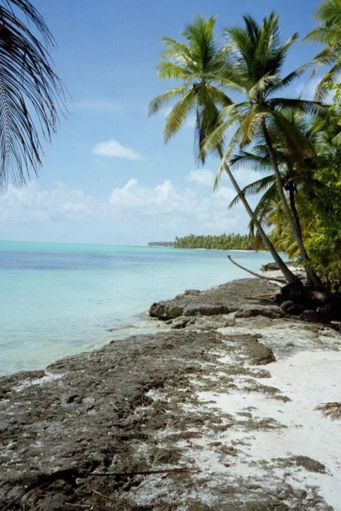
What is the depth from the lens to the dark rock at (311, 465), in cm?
324.8
